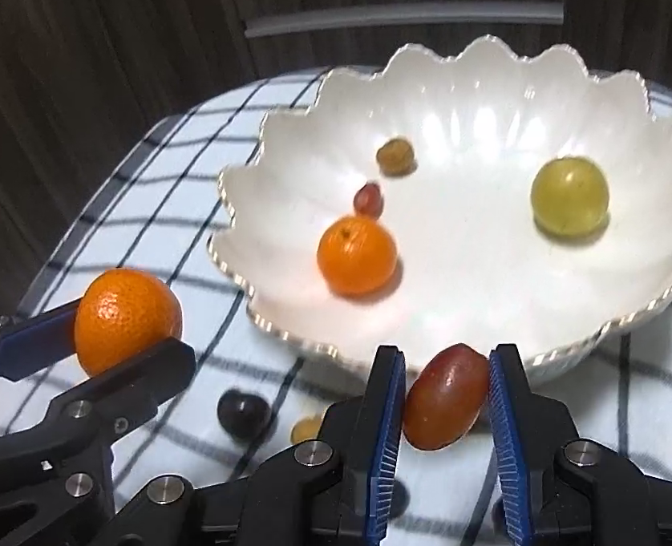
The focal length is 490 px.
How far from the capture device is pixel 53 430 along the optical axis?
0.10 m

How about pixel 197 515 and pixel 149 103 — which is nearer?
pixel 197 515

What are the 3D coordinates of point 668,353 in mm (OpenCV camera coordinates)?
(168, 46, 211)

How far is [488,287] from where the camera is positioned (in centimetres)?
26.9

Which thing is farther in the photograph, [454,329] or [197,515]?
[454,329]

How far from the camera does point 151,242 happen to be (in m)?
0.38

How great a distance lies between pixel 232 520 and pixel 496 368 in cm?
6.5

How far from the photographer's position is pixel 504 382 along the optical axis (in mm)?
97

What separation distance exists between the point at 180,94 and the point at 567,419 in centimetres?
113.7

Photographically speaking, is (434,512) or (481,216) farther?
(481,216)

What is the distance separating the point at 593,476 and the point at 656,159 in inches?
9.88

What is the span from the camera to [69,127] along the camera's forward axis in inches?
36.95

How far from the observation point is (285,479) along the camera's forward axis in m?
0.08

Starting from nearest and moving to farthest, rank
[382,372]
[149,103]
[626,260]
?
[382,372] → [626,260] → [149,103]

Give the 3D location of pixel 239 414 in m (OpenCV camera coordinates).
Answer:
(-0.051, 0.072, 0.244)

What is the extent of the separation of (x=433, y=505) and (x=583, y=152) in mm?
246

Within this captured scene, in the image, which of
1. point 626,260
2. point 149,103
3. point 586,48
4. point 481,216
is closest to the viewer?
point 626,260

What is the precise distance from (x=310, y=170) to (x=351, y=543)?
11.87 inches

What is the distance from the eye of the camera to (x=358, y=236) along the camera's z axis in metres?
0.27

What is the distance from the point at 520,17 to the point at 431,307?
62.4 centimetres

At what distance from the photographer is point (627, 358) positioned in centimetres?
21.9

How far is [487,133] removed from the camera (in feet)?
1.14

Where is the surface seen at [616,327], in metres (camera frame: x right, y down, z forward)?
(0.111, 0.024, 0.175)
